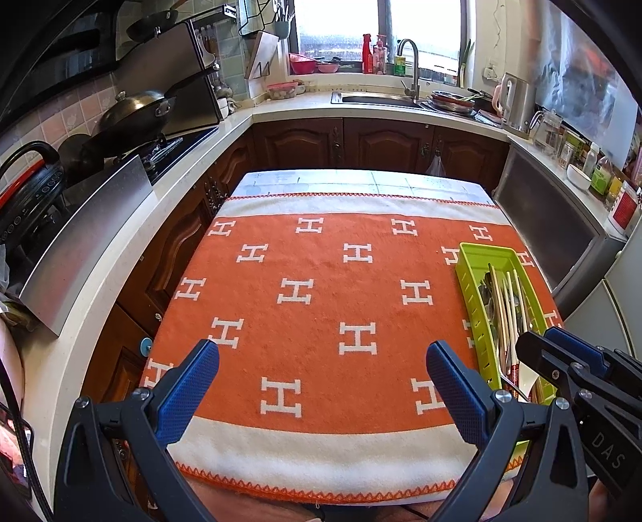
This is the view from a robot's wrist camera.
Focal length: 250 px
the spot at pixel (397,73) vs the spot at pixel (310,320) depth delta:
692 mm
the spot at pixel (297,81) vs the spot at pixel (317,261) depth delta:
633 mm
the spot at pixel (464,211) vs the spot at pixel (500,294) depth delta:
168 mm
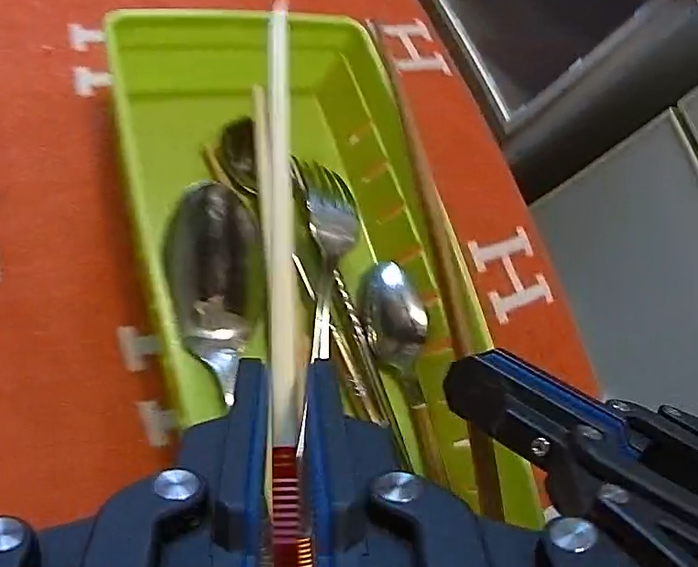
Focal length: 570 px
the spot at pixel (631,106) vs the spot at pixel (251,58) depth delta:
360 mm
the spot at pixel (45,392) vs the spot at pixel (585,476) depth delta:
56 mm
